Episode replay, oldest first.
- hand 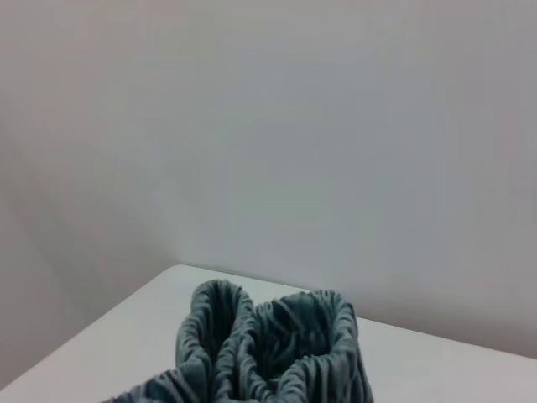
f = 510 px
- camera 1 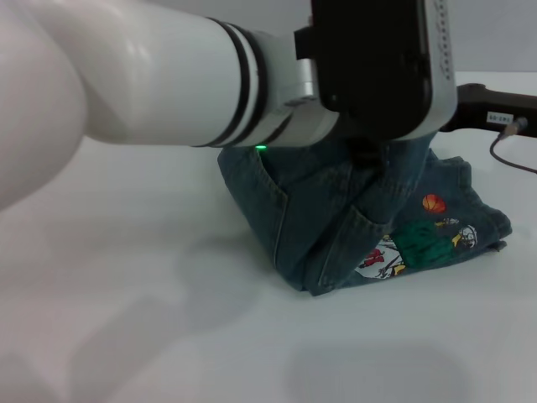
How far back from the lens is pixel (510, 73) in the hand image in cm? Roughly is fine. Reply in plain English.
30 cm.

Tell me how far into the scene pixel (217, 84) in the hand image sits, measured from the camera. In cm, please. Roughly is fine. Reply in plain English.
48 cm.

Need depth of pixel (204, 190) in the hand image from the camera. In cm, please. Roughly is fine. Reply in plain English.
Pixel (204, 190) in the hand image sits about 61 cm away.

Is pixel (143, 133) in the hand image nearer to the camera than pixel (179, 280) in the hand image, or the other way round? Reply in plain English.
The nearer one is pixel (143, 133) in the hand image.

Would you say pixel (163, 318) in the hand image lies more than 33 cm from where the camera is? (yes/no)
Yes.

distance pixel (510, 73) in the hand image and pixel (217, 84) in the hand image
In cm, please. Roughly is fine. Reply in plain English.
Somewhere around 27 cm.

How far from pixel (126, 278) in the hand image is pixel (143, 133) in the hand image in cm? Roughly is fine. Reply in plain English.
Around 42 cm.

